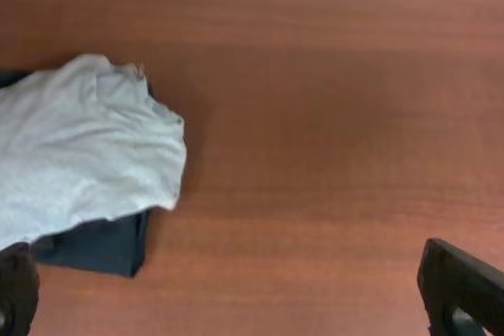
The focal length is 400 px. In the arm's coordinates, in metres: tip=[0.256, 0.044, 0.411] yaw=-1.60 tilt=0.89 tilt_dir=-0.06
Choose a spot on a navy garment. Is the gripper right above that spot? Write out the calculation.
Navy garment: pixel (101, 247)
Spot straight below the gripper: (216, 297)
Error right in the picture ≈ -0.135 m
Error up in the picture ≈ 0.051 m
Picture right, in the arm's axes = (cos(yaw), sin(yaw)) = (cos(-1.60), sin(-1.60)) = (-0.029, -1.000)
Picture up, in the arm's axes = (-sin(yaw), cos(yaw)) = (1.000, -0.029)
Move = error right × picture right + error up × picture up = -0.135 × (-0.029, -1.000) + 0.051 × (1.000, -0.029) = (0.055, 0.134) m
New position = tip + move = (0.256, 0.044) + (0.055, 0.134) = (0.311, 0.178) m
Distance to move = √(0.055² + 0.134²) = 0.145 m
Lined up (within 0.02 m)? 0.145 ≥ 0.02, so no
